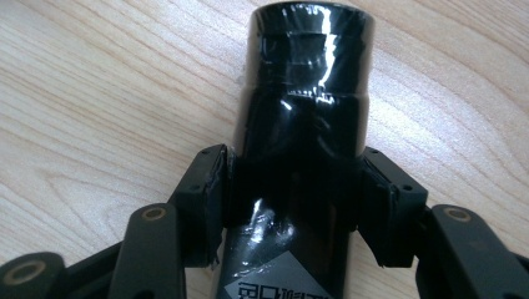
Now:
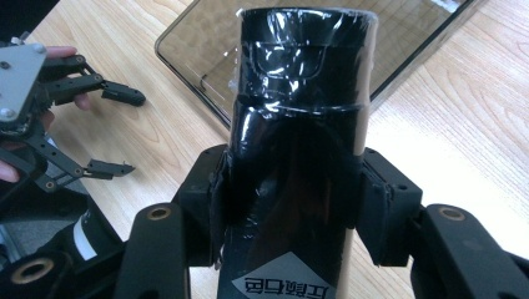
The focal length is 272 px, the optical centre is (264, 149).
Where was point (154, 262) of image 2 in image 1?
on the gripper
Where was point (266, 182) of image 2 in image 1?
moved
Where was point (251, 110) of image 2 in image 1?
moved
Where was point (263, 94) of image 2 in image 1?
moved
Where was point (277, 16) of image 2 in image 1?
moved
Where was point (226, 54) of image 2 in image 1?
out of view
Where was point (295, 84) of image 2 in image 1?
moved
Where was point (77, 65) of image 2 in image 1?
out of view
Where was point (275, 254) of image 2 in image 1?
moved
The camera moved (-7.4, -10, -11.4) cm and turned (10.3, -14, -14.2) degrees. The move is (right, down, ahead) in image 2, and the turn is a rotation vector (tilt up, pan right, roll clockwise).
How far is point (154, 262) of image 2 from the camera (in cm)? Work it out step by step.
Same point in image 1: it moves with the camera, so can't triangulate
Estimated depth ≈ 5.3 cm
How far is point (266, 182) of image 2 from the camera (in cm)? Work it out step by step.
Same point in image 1: it moved, so can't triangulate
Estimated depth ≈ 7.4 cm
